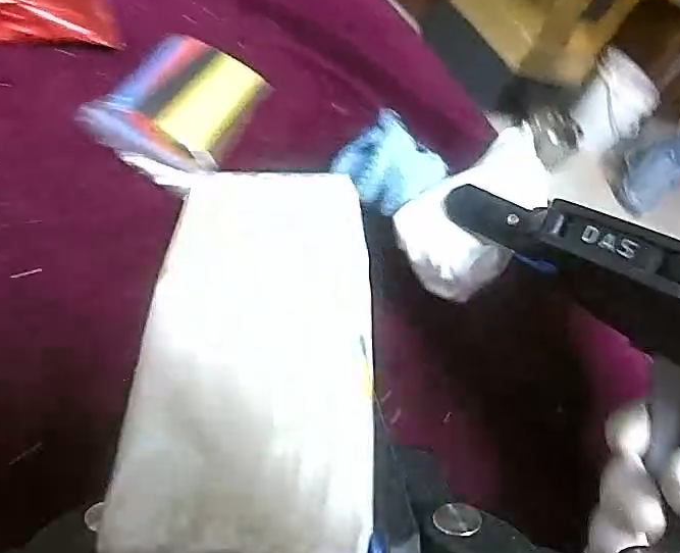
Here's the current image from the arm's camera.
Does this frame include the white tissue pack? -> yes
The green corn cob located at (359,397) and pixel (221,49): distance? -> No green corn cob in view, so I can't say.
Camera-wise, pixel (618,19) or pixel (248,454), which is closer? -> pixel (248,454)
